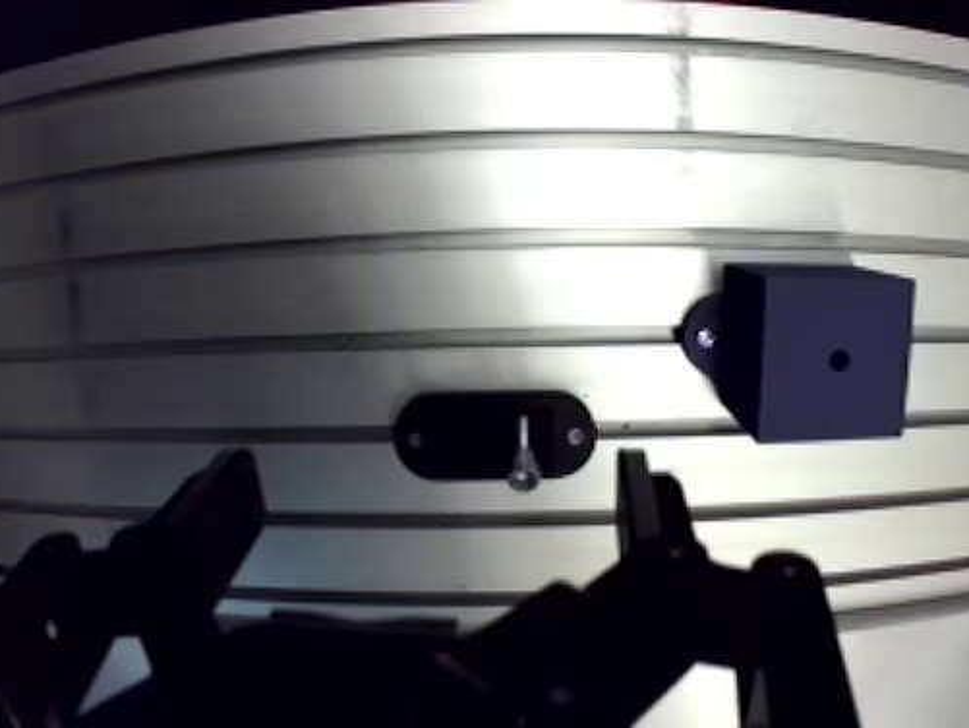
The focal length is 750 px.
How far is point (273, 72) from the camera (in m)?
0.336
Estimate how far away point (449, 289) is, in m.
0.368
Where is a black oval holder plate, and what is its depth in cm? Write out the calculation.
Position in the image: (455, 424)
Edge pixels: (395, 436), (594, 436)
Size in pixels = 594 - 395 = 199 px
True size ≈ 10.1 cm
Distance = focal length * true size / size in pixels = 750 * 10.1 / 199 = 38.1 cm
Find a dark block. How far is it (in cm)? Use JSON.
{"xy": [815, 320], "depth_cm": 31.0}
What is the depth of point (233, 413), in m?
0.377
